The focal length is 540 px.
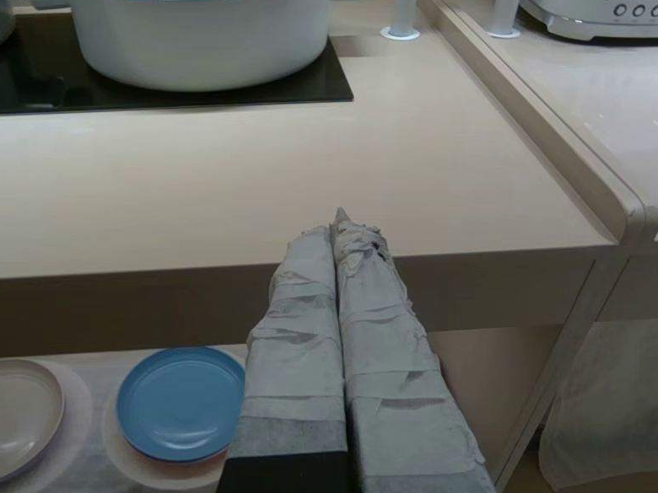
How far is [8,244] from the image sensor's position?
402mm

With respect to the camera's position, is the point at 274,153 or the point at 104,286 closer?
the point at 104,286

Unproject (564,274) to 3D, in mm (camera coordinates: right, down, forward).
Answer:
(188, 23, 449)

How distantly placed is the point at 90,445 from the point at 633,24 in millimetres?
927

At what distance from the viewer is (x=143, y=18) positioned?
1.794 ft

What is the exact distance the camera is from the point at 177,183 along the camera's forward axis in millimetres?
476

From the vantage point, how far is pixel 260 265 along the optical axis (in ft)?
1.31

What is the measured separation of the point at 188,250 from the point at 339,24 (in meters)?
0.54

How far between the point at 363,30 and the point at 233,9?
29.3 cm

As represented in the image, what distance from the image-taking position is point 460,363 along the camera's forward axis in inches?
30.19

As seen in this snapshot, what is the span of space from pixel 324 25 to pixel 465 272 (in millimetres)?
384

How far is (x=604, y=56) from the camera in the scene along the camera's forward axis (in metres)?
0.75

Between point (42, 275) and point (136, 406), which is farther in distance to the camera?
point (136, 406)

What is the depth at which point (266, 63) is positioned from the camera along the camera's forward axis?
0.61 m

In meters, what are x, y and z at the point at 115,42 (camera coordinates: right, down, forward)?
(-0.231, -0.220, 0.577)

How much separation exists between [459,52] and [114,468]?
711 millimetres

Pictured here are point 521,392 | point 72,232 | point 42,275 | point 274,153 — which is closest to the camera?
point 42,275

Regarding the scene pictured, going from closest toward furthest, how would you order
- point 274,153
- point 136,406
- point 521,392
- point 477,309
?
point 477,309 < point 274,153 < point 521,392 < point 136,406

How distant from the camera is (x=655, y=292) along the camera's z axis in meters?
0.48

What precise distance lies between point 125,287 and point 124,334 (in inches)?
2.13

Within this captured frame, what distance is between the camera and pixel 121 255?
1.305 feet

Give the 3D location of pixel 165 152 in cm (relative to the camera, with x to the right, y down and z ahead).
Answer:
(-15.8, -9.1, 51.6)

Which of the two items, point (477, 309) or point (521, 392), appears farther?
point (521, 392)
